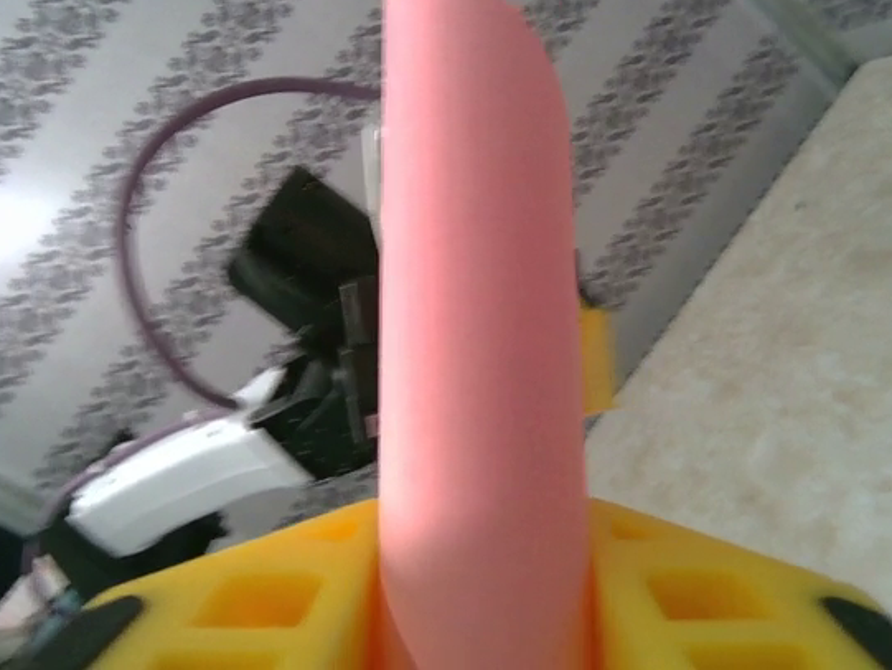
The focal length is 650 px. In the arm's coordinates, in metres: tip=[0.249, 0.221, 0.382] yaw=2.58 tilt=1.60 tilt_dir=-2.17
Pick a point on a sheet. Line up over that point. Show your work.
Sheet: at (480, 292)
Going straight down, the gripper lands: below the image
Offset right in the image ≈ 0.028 m
Offset up in the image ≈ -0.005 m, after correcting for the viewing angle (in raw pixels, the point is above the landing spot)
Image right, in the arm's axes = (cos(yaw), sin(yaw)) = (cos(2.58), sin(2.58)) = (-0.846, 0.533)
Image up, in the arm's axes = (-sin(yaw), cos(yaw)) = (-0.533, -0.846)
Move = offset right * image right + offset up * image up = 0.028 * (-0.846, 0.533) + (-0.005) * (-0.533, -0.846) = (-0.021, 0.019) m
Target = tip + move = (0.249, 0.221) + (-0.021, 0.019) = (0.228, 0.240) m
Distance to move = sqrt((-0.021)^2 + 0.019^2) = 0.028 m
Lined up already (within 0.02 m)? 0.028 >= 0.02, so no
